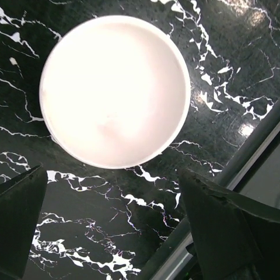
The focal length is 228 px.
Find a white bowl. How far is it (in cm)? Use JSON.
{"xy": [114, 90], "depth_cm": 21.9}
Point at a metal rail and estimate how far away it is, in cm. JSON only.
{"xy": [255, 151], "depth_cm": 27.7}
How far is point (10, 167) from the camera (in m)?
0.24
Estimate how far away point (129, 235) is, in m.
0.29
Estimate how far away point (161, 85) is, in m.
0.19
